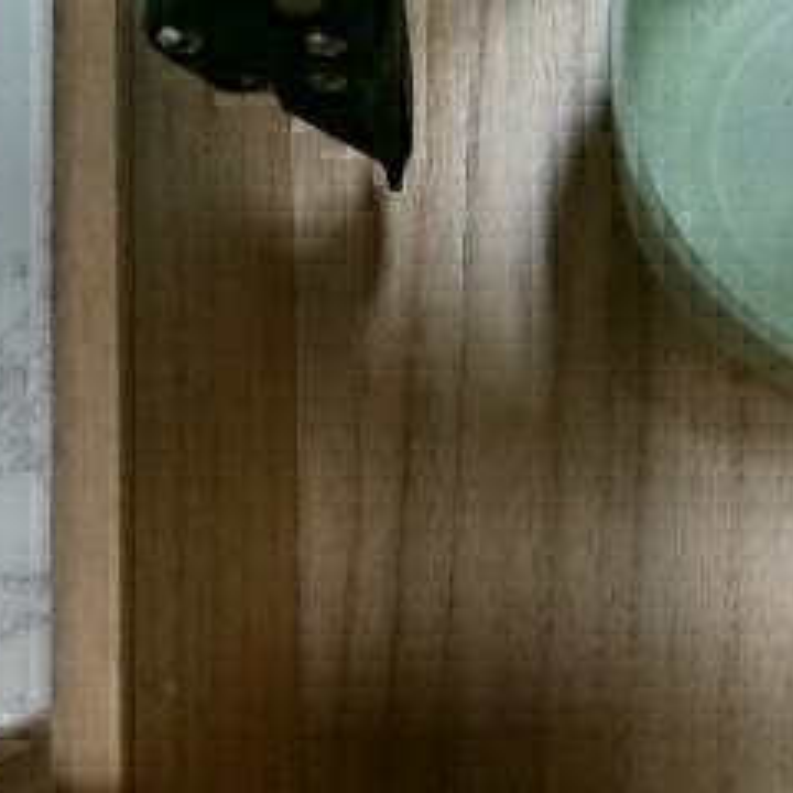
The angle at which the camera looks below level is 80°.
